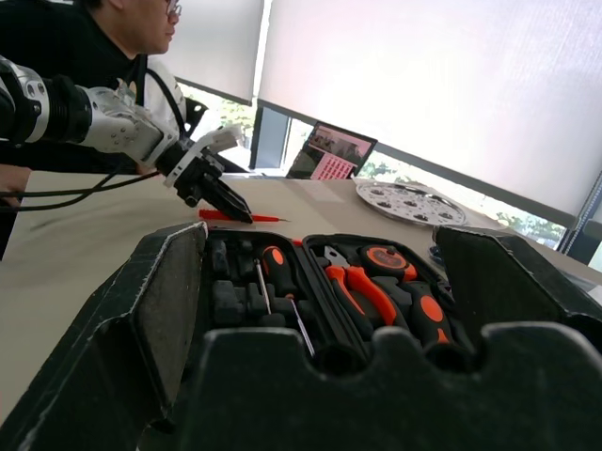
Tell me if the person at (89, 43) is beyond 100 centimetres from the camera. (yes/no)
No
Roughly how far is point (331, 141) from the person at (89, 43) in the actual scene? Measure in centimeters. No need to be exact. Tell me briefly.
Straight line: 67 centimetres.
Work out how far point (576, 29) is from the camera's viewpoint. Measure in centimeters. No need to be exact. Tell me briefly.
Maybe 74 centimetres.
Find the distance between point (506, 64) and point (576, 29). Measure in centimeters. No need to be exact. Tell me briefly.
About 13 centimetres.
Need depth of point (506, 64) from the camera. Measure in centimeters. No need to be exact. Answer in a sentence.
The camera is 85 centimetres from point (506, 64).
Distance between point (201, 228) and point (303, 119) please
Measure in centimeters. No need to be exact. Tell me briefly.
Somewhere around 138 centimetres.
